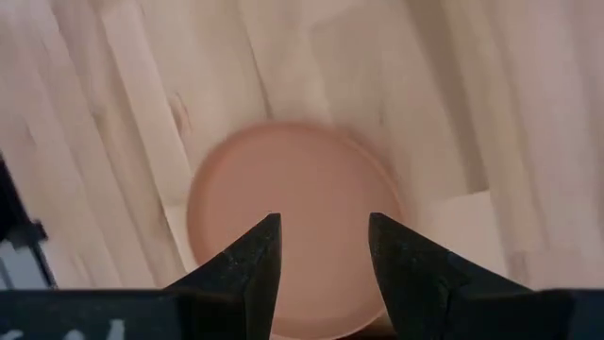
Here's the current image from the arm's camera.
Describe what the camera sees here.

The view looks down at a pale, striped wooden surface with a round, plain, pinkish-orange item lying on it, perhaps a plate or a lid. Two black gripper fingers reach in from the bottom edge, in front of the round item. The picture is rather blurry, and another dark object shows at the left edge.

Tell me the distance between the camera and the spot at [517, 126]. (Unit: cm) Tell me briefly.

The depth of the spot at [517, 126] is 21.7 cm.

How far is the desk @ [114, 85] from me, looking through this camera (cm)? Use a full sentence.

By my estimate, the desk @ [114, 85] is 29.6 cm from the camera.

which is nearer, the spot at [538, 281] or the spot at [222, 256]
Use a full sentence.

In the depth comparison of the spot at [538, 281] and the spot at [222, 256], the closer one is the spot at [222, 256].

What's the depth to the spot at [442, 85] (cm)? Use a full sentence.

The spot at [442, 85] lies at roughly 22.5 cm from the camera.

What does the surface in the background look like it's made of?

Light-coloured wood

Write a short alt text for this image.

Black gripper fingers above a round pinkish-orange item on a light wooden surface.

